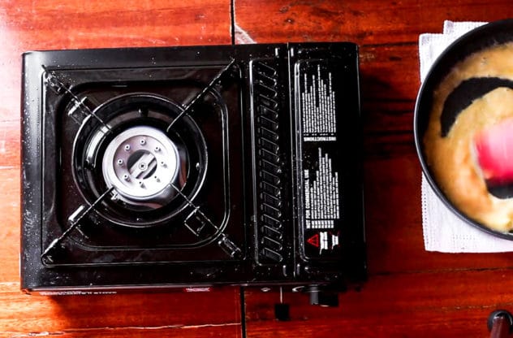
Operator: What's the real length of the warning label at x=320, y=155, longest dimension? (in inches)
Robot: The estimated length of the warning label at x=320, y=155 is 7.8 inches.
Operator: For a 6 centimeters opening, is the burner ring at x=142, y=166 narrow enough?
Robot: no
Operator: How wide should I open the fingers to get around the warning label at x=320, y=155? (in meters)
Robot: Edge to edge, the warning label at x=320, y=155 spans 0.041 meters.
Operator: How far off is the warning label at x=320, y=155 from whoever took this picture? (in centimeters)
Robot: In camera coordinates, the warning label at x=320, y=155 has a depth of 103.6 centimeters.
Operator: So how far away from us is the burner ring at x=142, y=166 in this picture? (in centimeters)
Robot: The estimated depth of the burner ring at x=142, y=166 from the camera is 104.9 centimeters.
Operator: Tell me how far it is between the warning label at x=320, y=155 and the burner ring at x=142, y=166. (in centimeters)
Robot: Between the warning label at x=320, y=155 and the burner ring at x=142, y=166, the distance is 18.1 centimeters.
